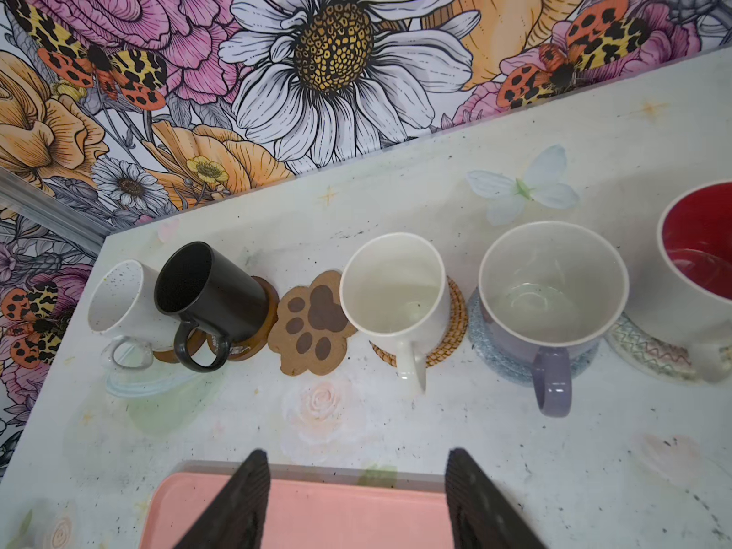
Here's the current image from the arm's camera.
What's nearer the camera in this picture, the point at (396, 262) or the point at (305, 352)? Answer in JSON.
=> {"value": "point at (396, 262)"}
Of the point at (338, 507) and the point at (563, 83), which sits deeper in the scene? Answer in JSON.
=> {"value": "point at (563, 83)"}
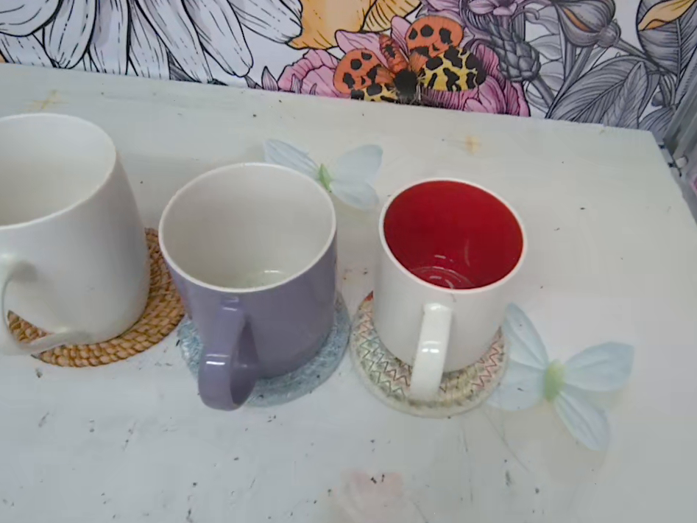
Of the point at (311, 440) and the point at (460, 96), which sits deeper in the scene? Answer in JSON.
=> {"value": "point at (460, 96)"}
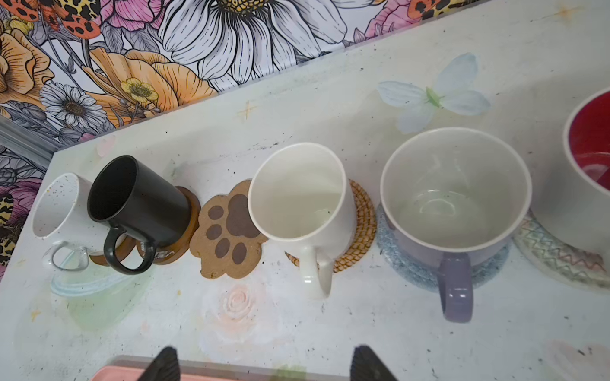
Of the point at (506, 163) and the point at (368, 294), which sits deeper in the scene? Answer in JSON.
=> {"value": "point at (368, 294)"}
